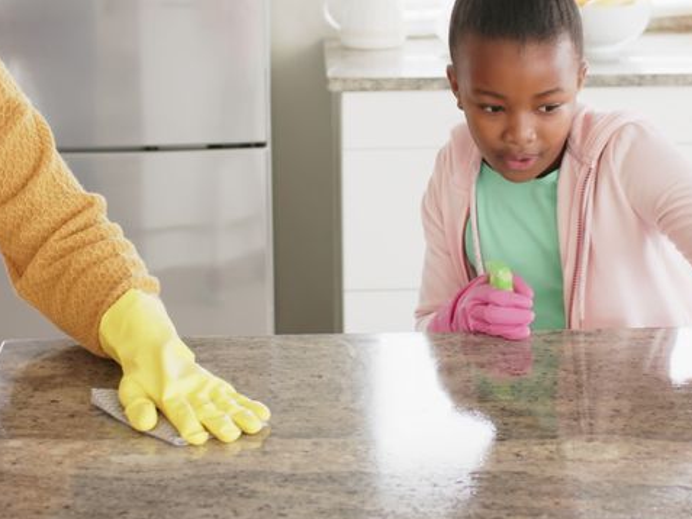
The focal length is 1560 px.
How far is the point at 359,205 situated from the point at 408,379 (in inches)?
67.0

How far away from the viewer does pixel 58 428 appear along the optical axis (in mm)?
1472

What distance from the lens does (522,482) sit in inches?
52.3

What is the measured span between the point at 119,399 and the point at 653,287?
715 mm

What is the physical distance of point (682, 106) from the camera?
10.6ft

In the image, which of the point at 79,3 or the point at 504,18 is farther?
the point at 79,3

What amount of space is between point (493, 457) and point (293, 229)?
8.22 feet

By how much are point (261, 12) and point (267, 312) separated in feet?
2.10

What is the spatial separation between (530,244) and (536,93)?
24cm

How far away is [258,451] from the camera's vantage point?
4.63 ft

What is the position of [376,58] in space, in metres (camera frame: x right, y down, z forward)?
(0.07, -0.44, 3.42)

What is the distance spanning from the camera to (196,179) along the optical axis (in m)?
3.21

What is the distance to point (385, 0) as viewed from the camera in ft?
11.5

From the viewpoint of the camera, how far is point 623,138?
6.08 ft

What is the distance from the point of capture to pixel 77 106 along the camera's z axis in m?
3.16

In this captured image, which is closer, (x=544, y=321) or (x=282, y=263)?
(x=544, y=321)

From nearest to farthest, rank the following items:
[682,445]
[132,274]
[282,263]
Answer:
[682,445] → [132,274] → [282,263]

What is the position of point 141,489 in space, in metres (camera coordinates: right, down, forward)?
(-0.17, 0.20, 1.33)

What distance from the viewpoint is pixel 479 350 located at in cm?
166

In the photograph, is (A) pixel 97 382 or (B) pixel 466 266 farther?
(B) pixel 466 266

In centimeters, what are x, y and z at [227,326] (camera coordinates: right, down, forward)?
(-25, 14, 332)

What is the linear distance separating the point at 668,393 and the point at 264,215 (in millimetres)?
1808

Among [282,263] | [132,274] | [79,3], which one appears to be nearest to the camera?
[132,274]
